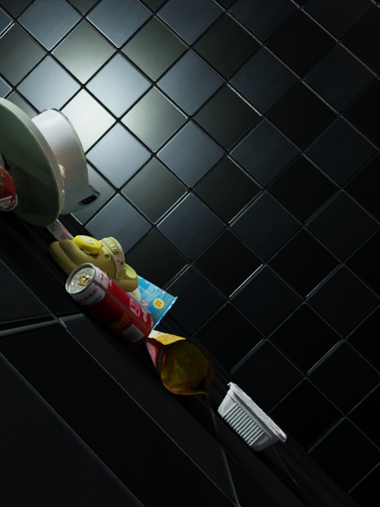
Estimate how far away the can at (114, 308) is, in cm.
87.7
